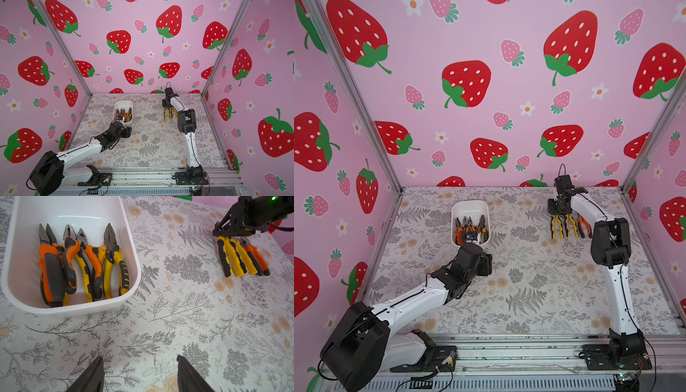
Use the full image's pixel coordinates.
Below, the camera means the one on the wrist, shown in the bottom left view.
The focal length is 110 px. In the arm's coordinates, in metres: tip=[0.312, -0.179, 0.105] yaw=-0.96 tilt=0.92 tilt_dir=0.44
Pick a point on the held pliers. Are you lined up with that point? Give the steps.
Held pliers: at (224, 255)
Going straight down, the gripper lands at: (131, 356)
Error right in the picture: about 0.242 m
Error up in the picture: about 0.231 m
Picture right, in the arm's axes = (cos(yaw), sin(yaw)) = (cos(-0.96), sin(-0.96)) = (0.574, -0.819)
Picture up, in the arm's axes = (-sin(yaw), cos(yaw)) = (0.819, 0.574)
Move = error right * picture right + error up * picture up = 0.242 * (0.574, -0.819) + 0.231 * (0.819, 0.574) = (0.328, -0.066) m
New position = tip + move = (0.312, -0.179) + (0.328, -0.066) = (0.640, -0.245) m
Length of the move = sqrt(0.328^2 + (-0.066)^2) = 0.335 m
Lined up (within 0.02 m)? 0.335 >= 0.02, so no
